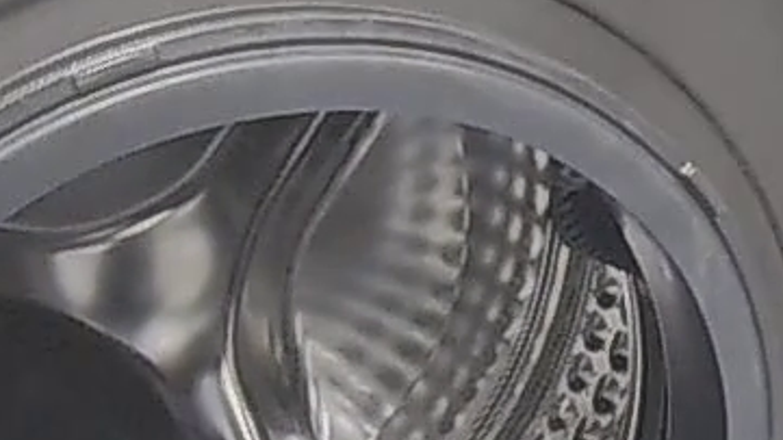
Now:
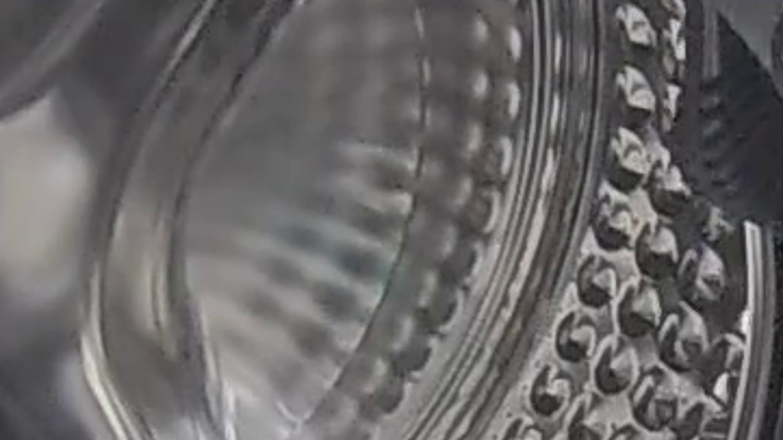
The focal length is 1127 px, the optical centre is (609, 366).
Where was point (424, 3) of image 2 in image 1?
[460, 155]
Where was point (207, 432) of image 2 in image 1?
out of view
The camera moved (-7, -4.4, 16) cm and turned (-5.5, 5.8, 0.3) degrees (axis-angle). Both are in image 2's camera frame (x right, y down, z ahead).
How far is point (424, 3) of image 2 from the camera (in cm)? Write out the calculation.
Match in image 1: (460, 155)
Lens distortion: too large to triangulate
Estimated depth ≈ 42.4 cm
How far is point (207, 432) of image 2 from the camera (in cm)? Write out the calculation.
Match in image 1: out of view, so can't triangulate
Estimated depth ≈ 42.8 cm
